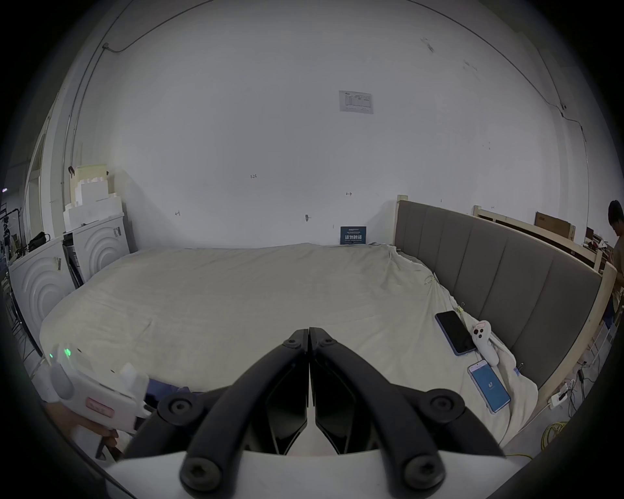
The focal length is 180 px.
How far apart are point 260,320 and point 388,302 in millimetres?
409

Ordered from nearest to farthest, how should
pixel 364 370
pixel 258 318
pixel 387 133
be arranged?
pixel 364 370, pixel 258 318, pixel 387 133

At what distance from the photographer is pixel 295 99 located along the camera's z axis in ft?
3.011

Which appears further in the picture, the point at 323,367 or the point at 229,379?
the point at 229,379

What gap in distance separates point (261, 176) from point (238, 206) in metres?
0.249

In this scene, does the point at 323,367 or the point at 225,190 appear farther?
the point at 225,190

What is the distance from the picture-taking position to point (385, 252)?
971 millimetres

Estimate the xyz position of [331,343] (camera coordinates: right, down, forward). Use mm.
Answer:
(10, 46, 84)

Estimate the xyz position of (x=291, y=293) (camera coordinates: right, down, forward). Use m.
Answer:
(-0.075, 0.155, 0.640)

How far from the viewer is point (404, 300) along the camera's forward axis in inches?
22.07

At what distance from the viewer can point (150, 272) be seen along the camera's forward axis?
0.744 meters

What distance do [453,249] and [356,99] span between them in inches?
42.20

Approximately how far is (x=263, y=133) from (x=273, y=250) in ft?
2.471

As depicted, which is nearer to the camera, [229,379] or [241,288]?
[229,379]

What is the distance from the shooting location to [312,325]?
491 millimetres

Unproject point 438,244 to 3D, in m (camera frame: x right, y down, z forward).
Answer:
(0.525, -0.023, 0.653)

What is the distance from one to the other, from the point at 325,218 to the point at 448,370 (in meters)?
1.037

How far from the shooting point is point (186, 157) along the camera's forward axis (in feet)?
3.310

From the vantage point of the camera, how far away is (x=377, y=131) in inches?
39.13

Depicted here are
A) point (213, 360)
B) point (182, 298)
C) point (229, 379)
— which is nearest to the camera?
point (229, 379)

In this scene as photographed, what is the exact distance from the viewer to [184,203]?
3.662 feet

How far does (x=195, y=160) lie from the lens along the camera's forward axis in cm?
102.2

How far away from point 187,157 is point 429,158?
67.94 inches
